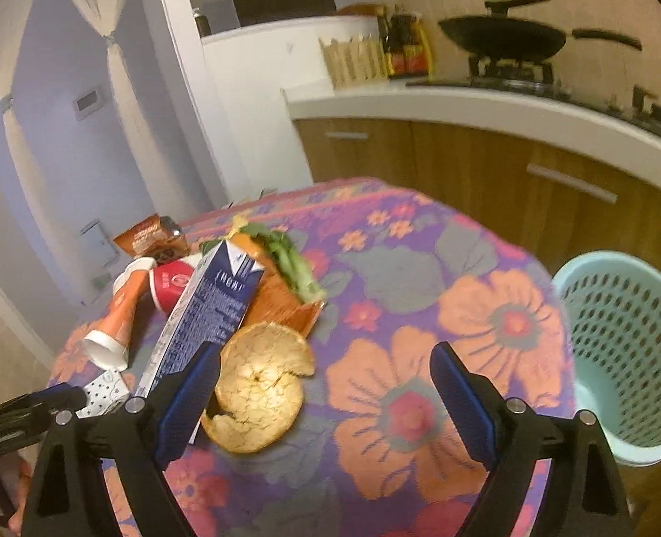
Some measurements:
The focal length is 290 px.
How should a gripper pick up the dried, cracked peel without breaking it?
Grip it gently by its edge with light pressure, as it could crumble or tear.

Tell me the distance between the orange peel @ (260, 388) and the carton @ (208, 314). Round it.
~2 in

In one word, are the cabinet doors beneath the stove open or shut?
Shut

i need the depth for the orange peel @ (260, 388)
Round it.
The camera is 6 in from the orange peel @ (260, 388).

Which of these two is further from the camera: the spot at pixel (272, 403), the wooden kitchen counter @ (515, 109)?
Farther: the wooden kitchen counter @ (515, 109)

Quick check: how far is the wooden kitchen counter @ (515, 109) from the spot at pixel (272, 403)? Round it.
~16 in

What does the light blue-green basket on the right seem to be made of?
It seems to be made of plastic.

